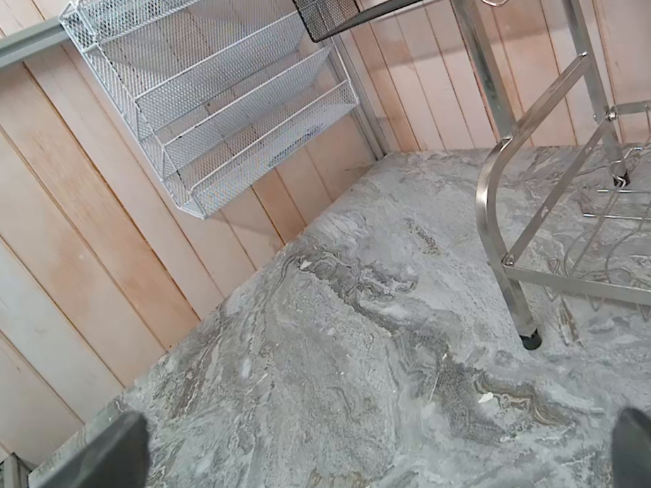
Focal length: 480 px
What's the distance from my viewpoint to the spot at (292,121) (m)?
0.796 m
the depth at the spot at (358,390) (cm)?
48.4 cm
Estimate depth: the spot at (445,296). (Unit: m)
0.521 m
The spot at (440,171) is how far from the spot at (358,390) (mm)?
407 mm
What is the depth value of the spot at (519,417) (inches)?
14.4 in
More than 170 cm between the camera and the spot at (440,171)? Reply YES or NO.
NO
